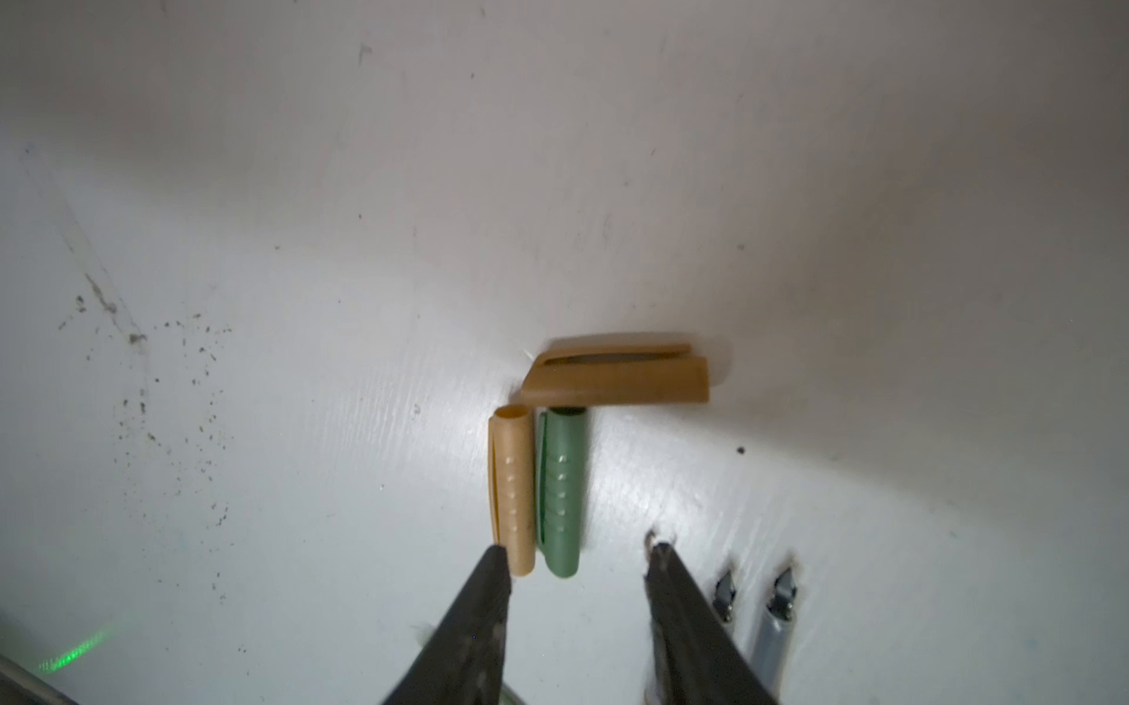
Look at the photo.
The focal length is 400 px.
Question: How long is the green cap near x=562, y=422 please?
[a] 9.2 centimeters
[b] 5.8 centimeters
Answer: b

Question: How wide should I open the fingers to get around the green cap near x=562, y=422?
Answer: 1.6 centimeters

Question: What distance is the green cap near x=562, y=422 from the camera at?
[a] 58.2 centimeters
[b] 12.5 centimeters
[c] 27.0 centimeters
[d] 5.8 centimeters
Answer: b

